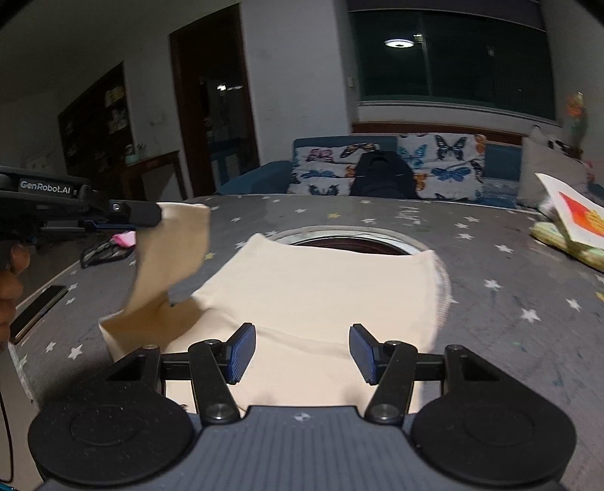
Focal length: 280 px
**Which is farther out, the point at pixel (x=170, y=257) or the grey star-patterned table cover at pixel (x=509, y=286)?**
grey star-patterned table cover

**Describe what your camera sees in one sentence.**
A cream-coloured cloth item lies on a table with a grey star-patterned cover, with one part lifted by another gripper on the left, and a blue sofa with butterfly-print cushions is in the background.

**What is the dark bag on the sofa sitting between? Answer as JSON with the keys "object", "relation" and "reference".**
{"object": "dark bag", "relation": "between", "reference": "butterfly-print cushions"}

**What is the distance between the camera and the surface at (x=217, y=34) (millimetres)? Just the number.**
2075

